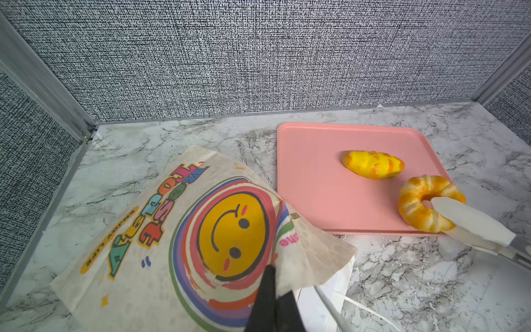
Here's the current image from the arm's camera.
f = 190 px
Question: Is the small yellow loaf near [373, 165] too big across to fit between gripper fingers set to 0.075 meters?
Answer: No.

Question: What should the robot do to move the small yellow loaf near [373, 165] to where the pink tray near [347, 203] is? Give the distances along the camera's left/right, up/down and forward/back. Use m.
Answer: Left by 0.057 meters; down by 0.071 meters; back by 0.010 meters.

